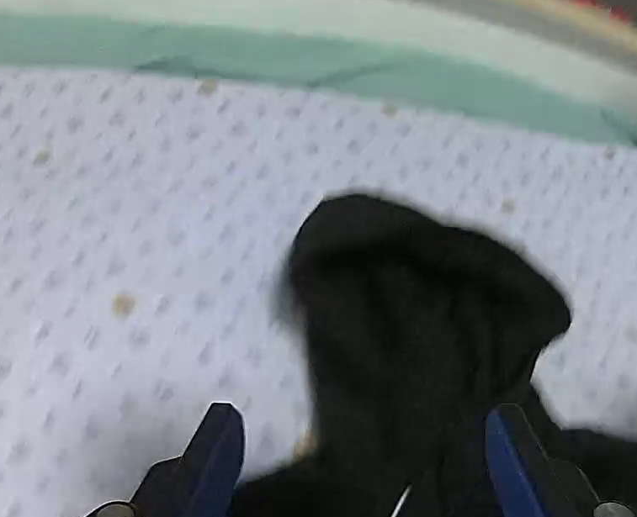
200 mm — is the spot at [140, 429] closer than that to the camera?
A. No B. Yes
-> A
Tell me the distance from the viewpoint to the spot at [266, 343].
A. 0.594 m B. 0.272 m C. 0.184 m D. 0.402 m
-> D
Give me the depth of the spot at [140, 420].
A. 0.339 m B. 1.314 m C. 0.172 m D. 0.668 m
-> A
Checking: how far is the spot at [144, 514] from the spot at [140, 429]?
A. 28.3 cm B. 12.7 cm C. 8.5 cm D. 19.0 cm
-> A
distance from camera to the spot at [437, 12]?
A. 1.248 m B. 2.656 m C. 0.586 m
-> C
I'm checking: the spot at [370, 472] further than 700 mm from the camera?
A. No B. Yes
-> A
